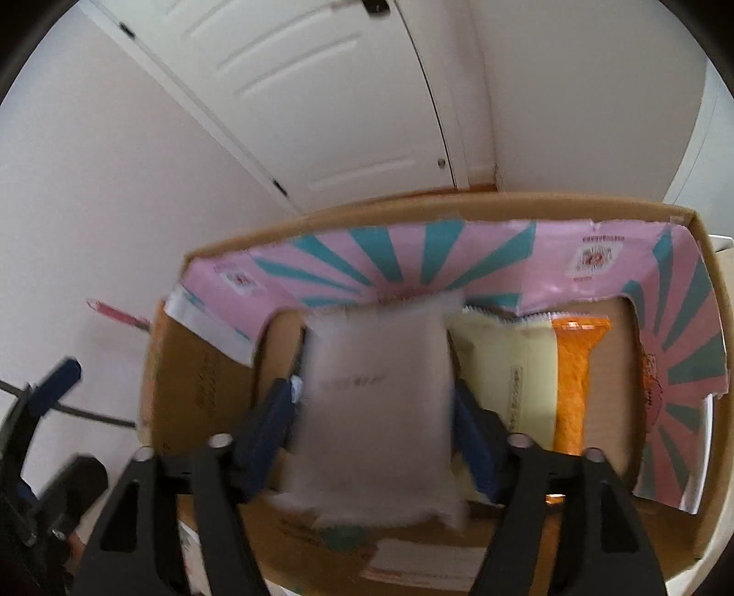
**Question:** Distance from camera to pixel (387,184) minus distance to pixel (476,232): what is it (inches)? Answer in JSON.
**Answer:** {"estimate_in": 41.1}

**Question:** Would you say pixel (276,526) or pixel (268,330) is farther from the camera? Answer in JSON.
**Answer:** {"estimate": "pixel (268,330)"}

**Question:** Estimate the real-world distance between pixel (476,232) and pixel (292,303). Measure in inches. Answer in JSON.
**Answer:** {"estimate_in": 5.9}

